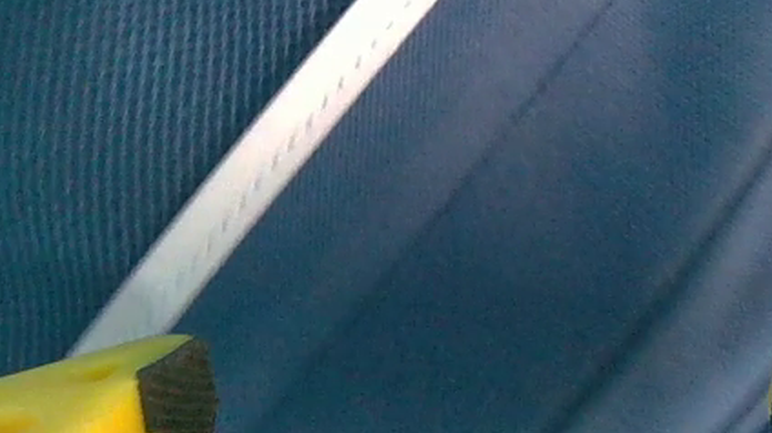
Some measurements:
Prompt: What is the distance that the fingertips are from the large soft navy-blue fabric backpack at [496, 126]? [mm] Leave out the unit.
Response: 35

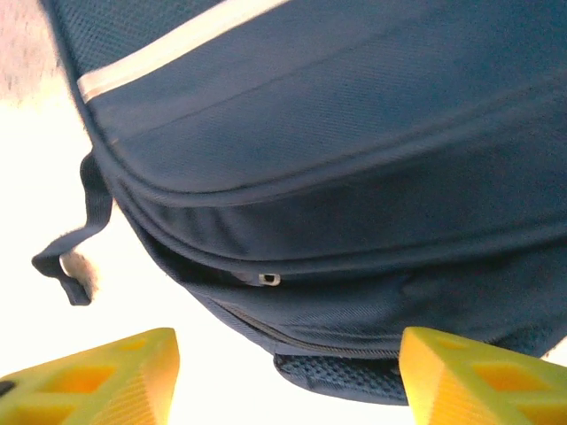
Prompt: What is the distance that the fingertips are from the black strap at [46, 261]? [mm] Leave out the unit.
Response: 201

